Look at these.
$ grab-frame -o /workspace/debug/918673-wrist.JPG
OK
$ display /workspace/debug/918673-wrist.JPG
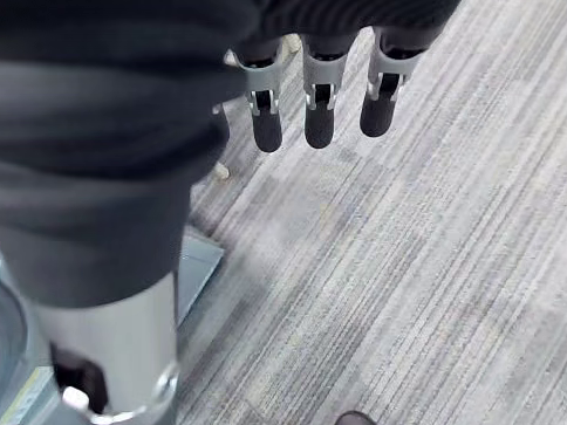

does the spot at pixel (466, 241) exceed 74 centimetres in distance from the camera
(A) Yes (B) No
(B)
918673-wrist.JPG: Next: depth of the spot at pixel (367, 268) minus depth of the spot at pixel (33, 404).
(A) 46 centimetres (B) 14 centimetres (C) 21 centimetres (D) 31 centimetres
(B)
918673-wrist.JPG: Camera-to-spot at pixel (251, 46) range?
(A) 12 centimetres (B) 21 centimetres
(A)
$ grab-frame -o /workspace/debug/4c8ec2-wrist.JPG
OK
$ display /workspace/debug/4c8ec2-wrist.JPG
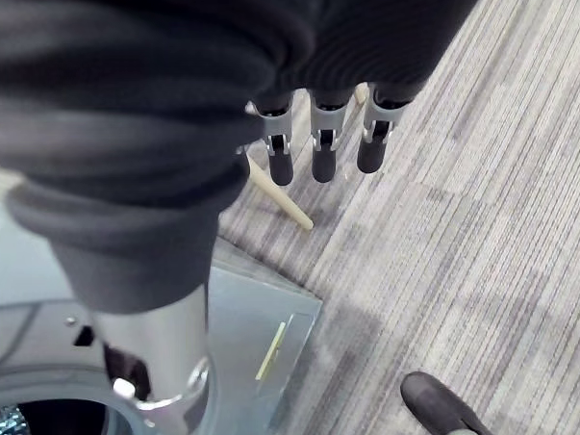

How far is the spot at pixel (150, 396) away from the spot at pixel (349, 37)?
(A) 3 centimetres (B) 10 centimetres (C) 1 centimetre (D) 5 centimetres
(B)
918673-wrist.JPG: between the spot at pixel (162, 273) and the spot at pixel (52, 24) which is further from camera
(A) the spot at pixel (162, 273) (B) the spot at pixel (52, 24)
(A)
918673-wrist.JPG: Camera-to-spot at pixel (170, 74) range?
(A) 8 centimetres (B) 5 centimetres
(B)
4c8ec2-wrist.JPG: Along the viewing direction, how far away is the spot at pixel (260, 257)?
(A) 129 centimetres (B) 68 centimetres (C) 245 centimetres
(B)
